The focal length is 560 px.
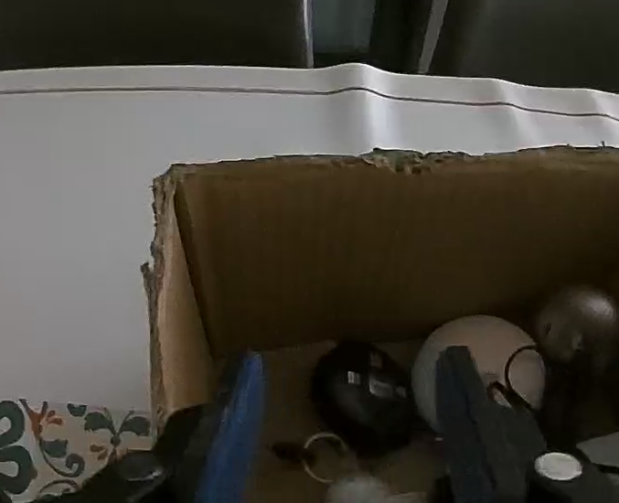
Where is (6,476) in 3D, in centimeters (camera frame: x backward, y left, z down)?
(-26.2, 16.9, 12.6)

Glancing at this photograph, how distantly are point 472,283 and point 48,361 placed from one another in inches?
9.57

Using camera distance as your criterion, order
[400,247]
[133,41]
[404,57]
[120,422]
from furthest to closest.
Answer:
[404,57], [133,41], [120,422], [400,247]

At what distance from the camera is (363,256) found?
23.7 centimetres

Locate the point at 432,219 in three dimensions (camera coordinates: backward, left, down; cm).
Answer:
(-22.1, -4.9, -1.2)

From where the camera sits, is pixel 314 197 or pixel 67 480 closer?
pixel 314 197

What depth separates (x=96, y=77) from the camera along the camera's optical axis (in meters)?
0.448

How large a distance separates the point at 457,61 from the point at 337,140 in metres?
0.300

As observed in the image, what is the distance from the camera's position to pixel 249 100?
0.437 meters

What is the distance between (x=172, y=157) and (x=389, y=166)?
24.3 centimetres

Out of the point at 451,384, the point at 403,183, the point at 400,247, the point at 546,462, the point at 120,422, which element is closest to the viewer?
the point at 546,462

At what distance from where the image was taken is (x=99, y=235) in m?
0.356

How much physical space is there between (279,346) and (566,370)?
153 mm

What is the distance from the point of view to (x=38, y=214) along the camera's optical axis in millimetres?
364

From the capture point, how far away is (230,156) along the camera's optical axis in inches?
15.77

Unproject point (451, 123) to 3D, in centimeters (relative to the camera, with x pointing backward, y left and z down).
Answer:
(-43.2, -11.3, -10.2)

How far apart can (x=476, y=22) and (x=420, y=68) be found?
34.43 inches

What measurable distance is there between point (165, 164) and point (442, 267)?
23.0 centimetres

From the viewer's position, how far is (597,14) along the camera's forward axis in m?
0.573

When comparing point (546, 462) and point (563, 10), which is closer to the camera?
point (546, 462)

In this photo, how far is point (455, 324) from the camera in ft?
0.953

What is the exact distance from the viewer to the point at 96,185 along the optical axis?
0.381 m
